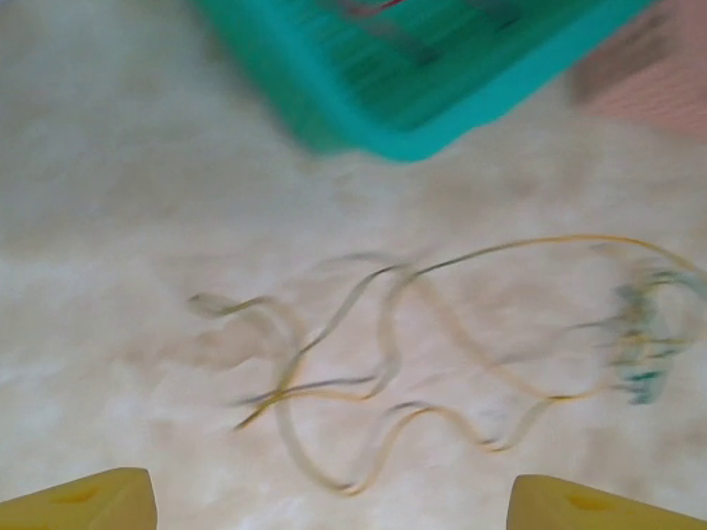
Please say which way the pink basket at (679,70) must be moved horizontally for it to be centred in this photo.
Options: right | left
left
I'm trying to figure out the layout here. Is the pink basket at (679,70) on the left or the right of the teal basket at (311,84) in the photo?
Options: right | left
right
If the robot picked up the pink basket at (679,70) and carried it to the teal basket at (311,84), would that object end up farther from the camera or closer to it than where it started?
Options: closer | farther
closer
